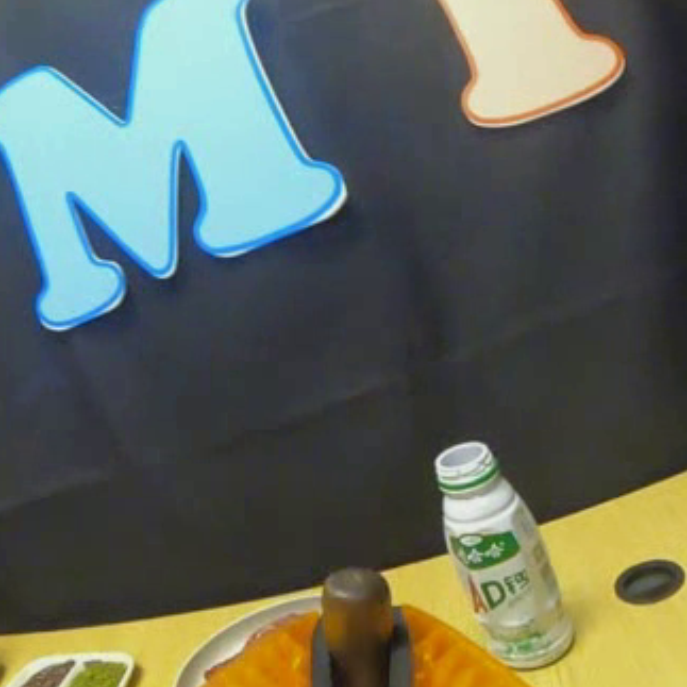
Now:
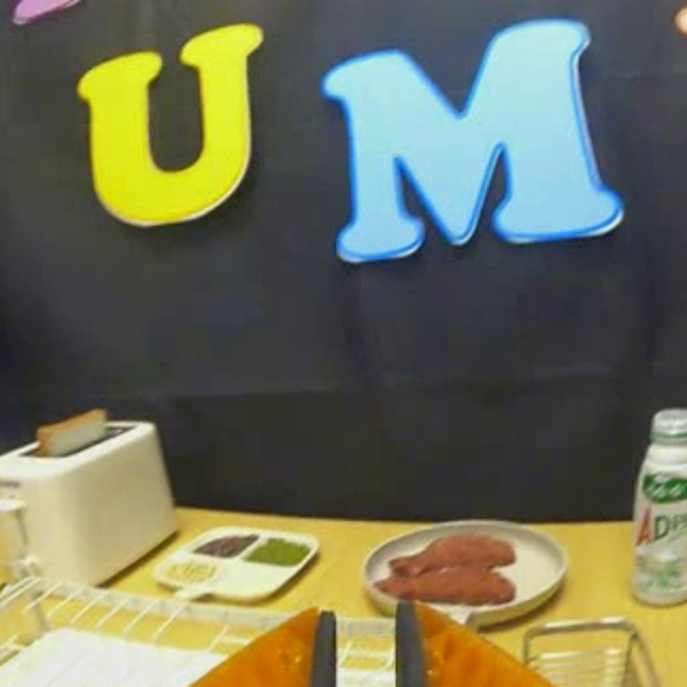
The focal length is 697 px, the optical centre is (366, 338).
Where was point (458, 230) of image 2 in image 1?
[160, 261]
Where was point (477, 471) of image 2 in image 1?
[287, 528]
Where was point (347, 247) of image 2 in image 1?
[50, 315]
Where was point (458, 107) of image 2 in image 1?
[120, 112]
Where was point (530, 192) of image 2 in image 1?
[229, 191]
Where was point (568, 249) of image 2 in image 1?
[298, 246]
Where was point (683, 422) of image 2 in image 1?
[476, 462]
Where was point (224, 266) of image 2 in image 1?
out of view
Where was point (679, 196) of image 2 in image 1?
[416, 143]
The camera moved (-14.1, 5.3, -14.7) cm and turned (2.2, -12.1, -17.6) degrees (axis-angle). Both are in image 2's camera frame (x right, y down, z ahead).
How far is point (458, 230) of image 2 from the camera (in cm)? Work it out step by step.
Same point in image 1: (160, 261)
Lens distortion: too large to triangulate
Depth by eye ≈ 84.4 cm
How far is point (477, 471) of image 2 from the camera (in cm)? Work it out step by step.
Same point in image 1: (287, 528)
Lens distortion: too large to triangulate
Depth by eye ≈ 84.0 cm
